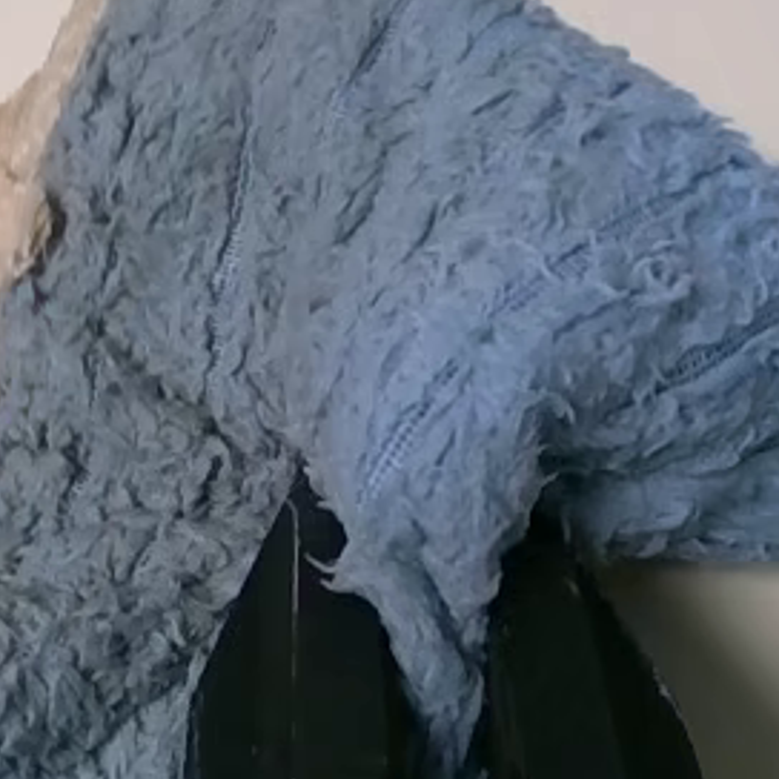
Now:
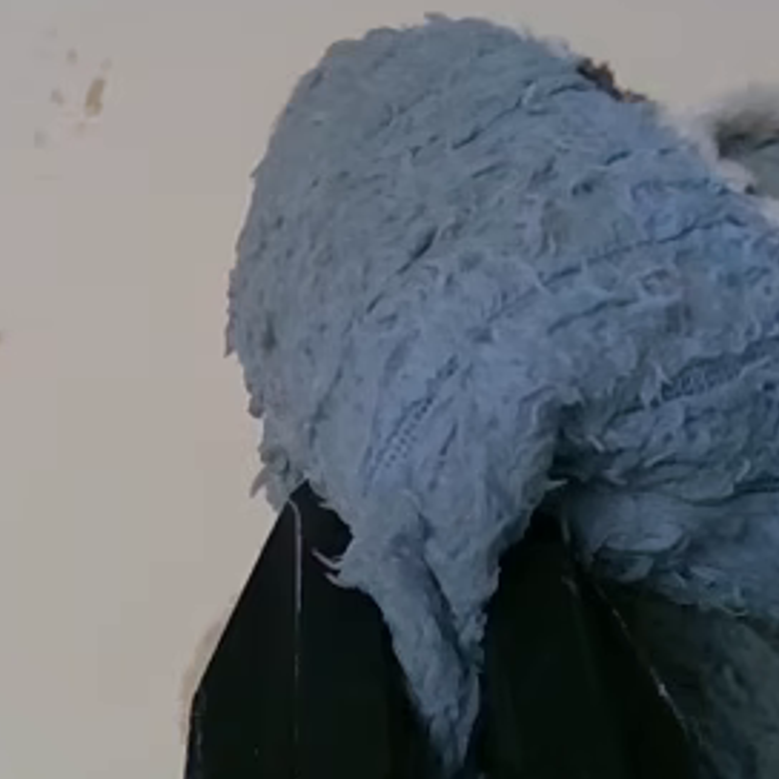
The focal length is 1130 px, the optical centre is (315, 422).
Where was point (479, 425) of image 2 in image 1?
moved
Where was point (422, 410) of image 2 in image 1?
moved
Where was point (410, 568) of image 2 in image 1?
moved
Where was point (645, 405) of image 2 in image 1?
moved
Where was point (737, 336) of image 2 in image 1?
moved
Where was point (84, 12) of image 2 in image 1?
out of view
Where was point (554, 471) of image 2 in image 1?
on the gripper
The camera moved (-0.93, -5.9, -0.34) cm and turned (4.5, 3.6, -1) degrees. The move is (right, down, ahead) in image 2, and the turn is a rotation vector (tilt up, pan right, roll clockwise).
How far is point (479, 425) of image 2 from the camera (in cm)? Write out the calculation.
Match in image 1: it moved, so can't triangulate
Depth by eye ≈ 9.4 cm
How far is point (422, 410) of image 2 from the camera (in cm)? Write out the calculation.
Match in image 1: it moved, so can't triangulate
Depth by eye ≈ 9.6 cm
